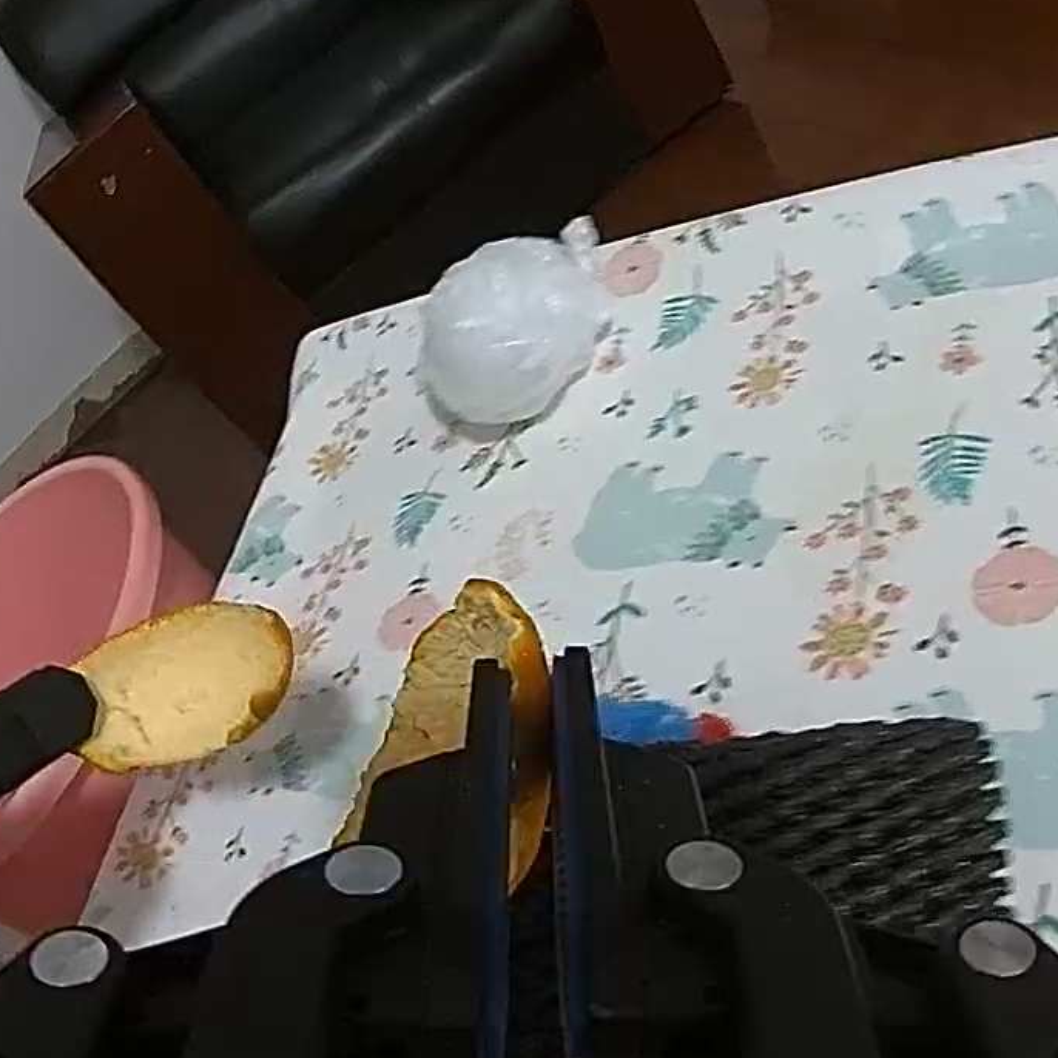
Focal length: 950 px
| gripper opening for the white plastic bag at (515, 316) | 0.063 m |
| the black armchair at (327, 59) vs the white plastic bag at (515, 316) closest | The white plastic bag |
